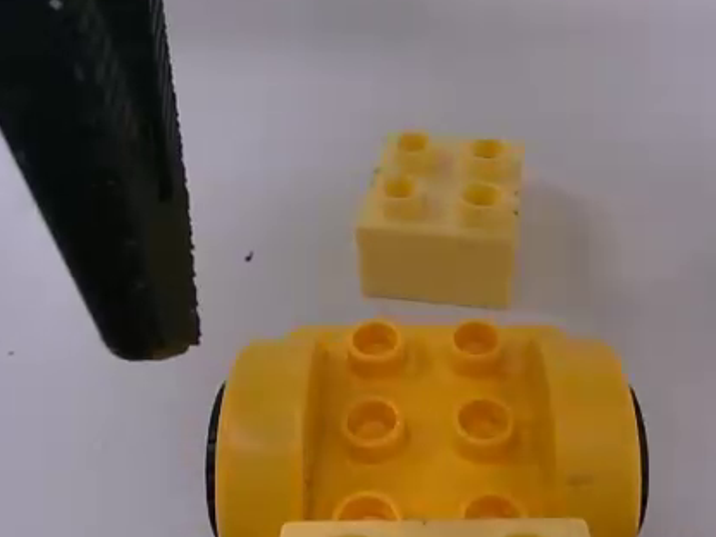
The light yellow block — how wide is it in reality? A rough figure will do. 3cm
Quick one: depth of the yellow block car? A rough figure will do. 10cm
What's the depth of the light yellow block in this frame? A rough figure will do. 14cm
